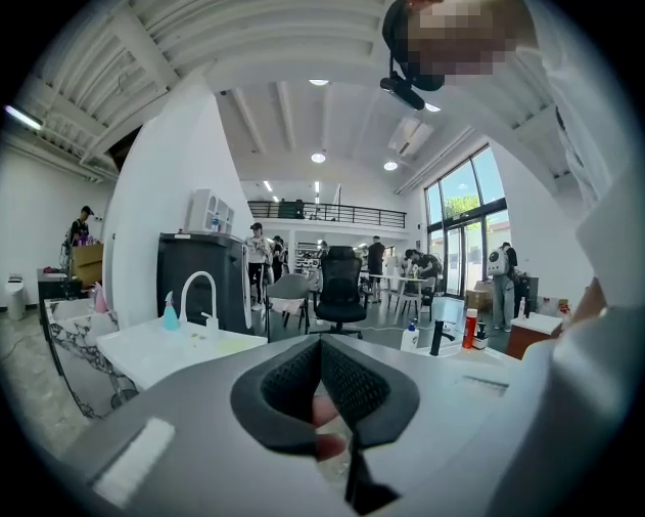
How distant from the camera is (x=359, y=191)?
6161mm

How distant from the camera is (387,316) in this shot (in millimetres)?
2597

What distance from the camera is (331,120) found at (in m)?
4.099

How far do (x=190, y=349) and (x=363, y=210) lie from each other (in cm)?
659.1

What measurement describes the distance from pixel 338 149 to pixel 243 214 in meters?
4.695

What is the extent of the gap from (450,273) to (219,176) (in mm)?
6736

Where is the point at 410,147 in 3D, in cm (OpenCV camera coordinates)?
(298.9, -375.4, 415.5)

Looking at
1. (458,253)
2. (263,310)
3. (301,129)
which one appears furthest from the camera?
(301,129)

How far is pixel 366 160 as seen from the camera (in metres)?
5.835

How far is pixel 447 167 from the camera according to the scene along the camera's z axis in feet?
12.390

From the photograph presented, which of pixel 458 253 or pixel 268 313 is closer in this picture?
pixel 268 313

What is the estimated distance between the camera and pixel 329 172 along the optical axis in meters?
5.926

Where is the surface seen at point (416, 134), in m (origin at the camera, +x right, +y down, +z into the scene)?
(2.879, -3.785, 3.518)

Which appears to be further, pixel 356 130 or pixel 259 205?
pixel 259 205

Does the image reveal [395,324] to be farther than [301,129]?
No

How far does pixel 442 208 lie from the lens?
4.524m

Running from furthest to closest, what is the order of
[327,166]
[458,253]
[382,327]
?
[327,166] > [458,253] > [382,327]

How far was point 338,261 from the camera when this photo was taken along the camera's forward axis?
187.8cm

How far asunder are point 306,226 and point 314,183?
75.75 inches

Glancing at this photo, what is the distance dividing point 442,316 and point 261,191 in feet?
24.526

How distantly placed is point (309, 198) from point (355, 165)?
2.474 meters

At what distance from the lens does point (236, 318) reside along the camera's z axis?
1.033 meters

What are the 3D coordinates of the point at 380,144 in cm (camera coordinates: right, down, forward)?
(221.0, -430.3, 485.7)
